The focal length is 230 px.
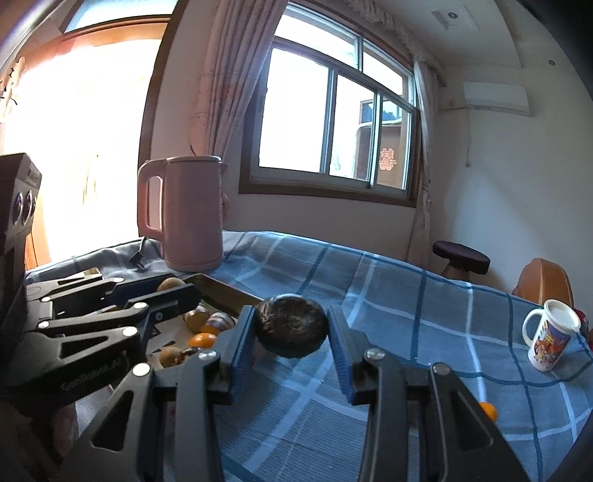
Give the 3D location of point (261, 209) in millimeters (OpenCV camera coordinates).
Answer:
(-161, -256, 1291)

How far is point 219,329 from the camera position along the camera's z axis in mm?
231

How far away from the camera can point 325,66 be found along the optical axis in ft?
4.02

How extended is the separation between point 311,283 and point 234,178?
93.2cm

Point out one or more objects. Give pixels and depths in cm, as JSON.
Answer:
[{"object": "counter", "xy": [389, 289], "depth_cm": 36.9}, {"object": "dark wrinkled fruit", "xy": [293, 325], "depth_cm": 10.8}]

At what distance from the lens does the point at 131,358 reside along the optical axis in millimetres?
73

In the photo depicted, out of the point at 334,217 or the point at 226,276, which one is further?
the point at 334,217

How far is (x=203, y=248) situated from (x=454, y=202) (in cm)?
257.1

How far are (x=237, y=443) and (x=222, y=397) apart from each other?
123mm

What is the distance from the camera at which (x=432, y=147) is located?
1826 mm

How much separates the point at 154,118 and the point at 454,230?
9.155 feet

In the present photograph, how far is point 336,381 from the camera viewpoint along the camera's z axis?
0.21 metres

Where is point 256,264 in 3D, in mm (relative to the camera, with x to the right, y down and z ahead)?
(-67, 23, 461)

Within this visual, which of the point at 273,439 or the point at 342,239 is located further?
the point at 342,239

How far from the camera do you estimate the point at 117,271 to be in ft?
1.18

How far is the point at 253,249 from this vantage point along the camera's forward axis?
0.50 m

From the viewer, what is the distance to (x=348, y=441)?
138 millimetres

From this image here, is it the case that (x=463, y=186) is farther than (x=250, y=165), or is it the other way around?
(x=463, y=186)
